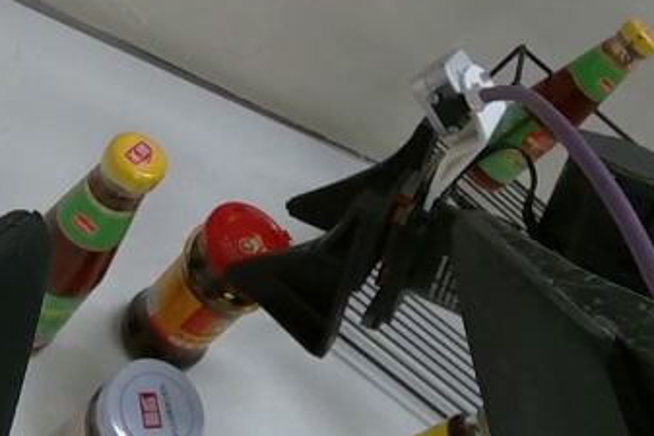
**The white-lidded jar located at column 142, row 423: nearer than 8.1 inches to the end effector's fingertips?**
No

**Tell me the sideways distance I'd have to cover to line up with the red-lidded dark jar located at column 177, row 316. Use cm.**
6.0 centimeters to the left.

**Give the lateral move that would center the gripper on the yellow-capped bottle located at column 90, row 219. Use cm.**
Roughly 9.5 centimeters to the left.

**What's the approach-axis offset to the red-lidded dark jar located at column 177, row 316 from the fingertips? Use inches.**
About 5.6 inches, forward only.

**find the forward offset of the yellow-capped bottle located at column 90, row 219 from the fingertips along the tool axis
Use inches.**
Approximately 5.7 inches.

